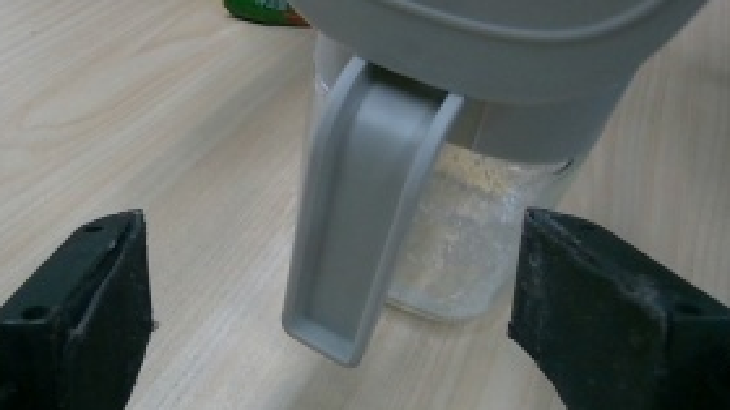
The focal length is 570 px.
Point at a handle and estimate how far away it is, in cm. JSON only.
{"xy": [387, 118], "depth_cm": 10.4}
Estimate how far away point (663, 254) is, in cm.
20.5
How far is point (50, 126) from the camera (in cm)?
22.6
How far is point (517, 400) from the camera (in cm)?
16.1
